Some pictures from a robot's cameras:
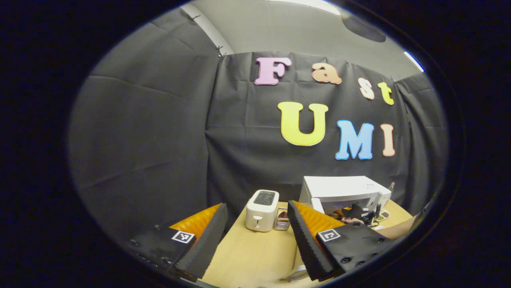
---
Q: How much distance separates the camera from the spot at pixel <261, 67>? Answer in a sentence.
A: The camera sees the spot at pixel <261, 67> at a depth of 867mm.
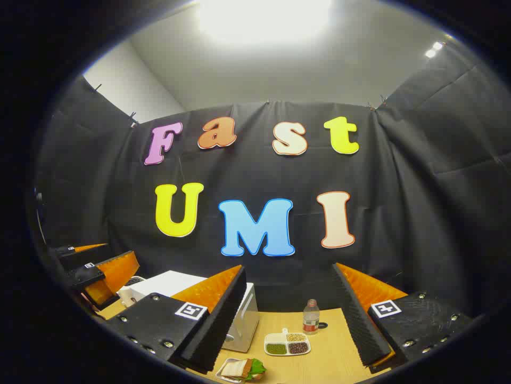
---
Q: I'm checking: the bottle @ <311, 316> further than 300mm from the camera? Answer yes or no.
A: Yes
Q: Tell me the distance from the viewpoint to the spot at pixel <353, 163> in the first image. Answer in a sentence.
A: Seen from the camera, the spot at pixel <353, 163> in the first image lies at a depth of 751mm.
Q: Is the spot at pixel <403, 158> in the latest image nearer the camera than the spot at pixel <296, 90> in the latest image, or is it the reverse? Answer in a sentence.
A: Of the spot at pixel <403, 158> in the latest image and the spot at pixel <296, 90> in the latest image, the lower depth value goes to the spot at pixel <403, 158> in the latest image.
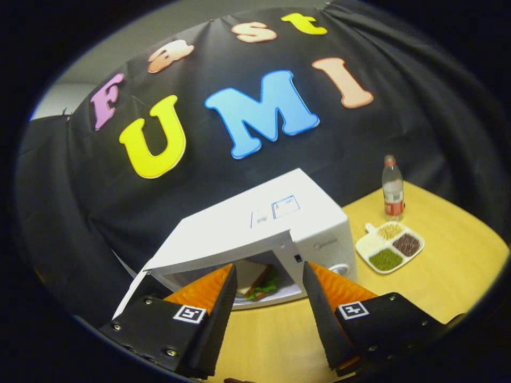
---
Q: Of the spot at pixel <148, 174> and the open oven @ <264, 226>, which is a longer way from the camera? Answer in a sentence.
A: Between the spot at pixel <148, 174> and the open oven @ <264, 226>, the more distant from the lens is the spot at pixel <148, 174>.
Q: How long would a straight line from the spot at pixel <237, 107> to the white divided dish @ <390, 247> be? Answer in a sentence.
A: The distance of the spot at pixel <237, 107> from the white divided dish @ <390, 247> is about 664mm.
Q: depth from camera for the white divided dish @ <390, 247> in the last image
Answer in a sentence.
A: The white divided dish @ <390, 247> in the last image appears at a camera distance of 301mm.
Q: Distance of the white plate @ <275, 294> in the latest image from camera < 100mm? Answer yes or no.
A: No
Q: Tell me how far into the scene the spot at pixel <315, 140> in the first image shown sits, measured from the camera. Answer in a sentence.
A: The spot at pixel <315, 140> in the first image shown has a depth from the camera of 795mm.
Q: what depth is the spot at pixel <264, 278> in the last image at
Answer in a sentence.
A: The depth at the spot at pixel <264, 278> in the last image is 368mm.
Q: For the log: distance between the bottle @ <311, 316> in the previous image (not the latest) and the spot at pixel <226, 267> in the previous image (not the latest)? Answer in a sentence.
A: Measured in 3D, the distance from the bottle @ <311, 316> in the previous image (not the latest) to the spot at pixel <226, 267> in the previous image (not the latest) is 460mm.
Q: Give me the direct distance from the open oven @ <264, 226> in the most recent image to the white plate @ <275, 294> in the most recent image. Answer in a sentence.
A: Measured in 3D, the distance from the open oven @ <264, 226> in the most recent image to the white plate @ <275, 294> in the most recent image is 222mm.
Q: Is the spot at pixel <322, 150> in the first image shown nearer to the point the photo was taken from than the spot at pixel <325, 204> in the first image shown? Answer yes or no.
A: No
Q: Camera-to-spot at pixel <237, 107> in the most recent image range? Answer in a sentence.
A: In camera coordinates, the spot at pixel <237, 107> in the most recent image has a depth of 517mm.
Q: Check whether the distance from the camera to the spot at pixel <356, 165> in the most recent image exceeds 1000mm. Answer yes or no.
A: No
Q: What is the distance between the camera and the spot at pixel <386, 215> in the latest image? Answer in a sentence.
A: From the lens, the spot at pixel <386, 215> in the latest image is about 392mm away.
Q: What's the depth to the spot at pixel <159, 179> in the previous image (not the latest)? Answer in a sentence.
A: The distance between the lens and the spot at pixel <159, 179> in the previous image (not the latest) is 865mm.
